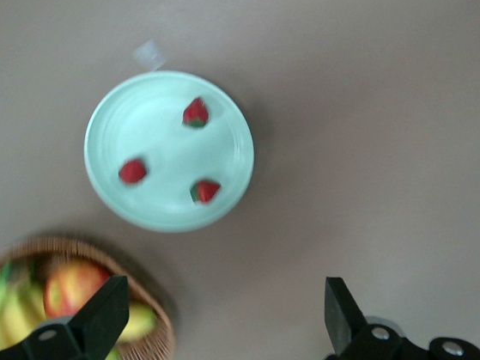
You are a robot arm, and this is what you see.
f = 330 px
| offset to the plate seen at (135, 123), gripper frame | left 13 cm, then up 8 cm, then forward 24 cm |
| delta to the red strawberry seen at (196, 114) (gripper frame) | left 5 cm, then up 9 cm, then forward 23 cm |
| the basket seen at (49, 250) depth value | 41 cm |
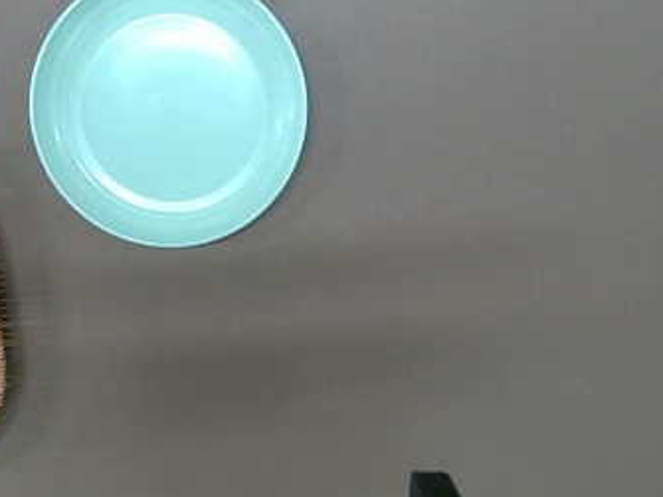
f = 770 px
| offset to the plate seen at (169, 90), gripper frame | left 4 cm, then up 10 cm, then forward 40 cm |
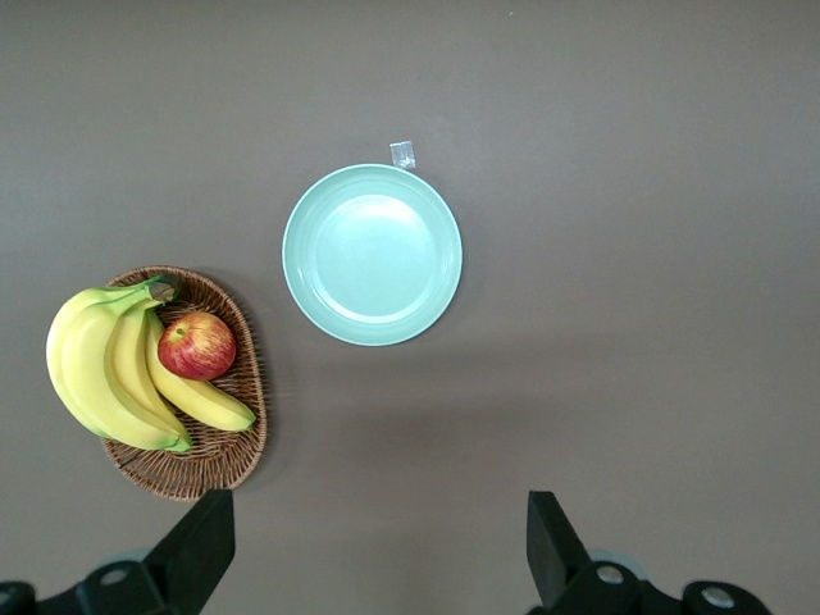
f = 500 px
| offset to the plate seen at (372, 246), gripper frame | left 4 cm, then up 10 cm, then forward 40 cm |
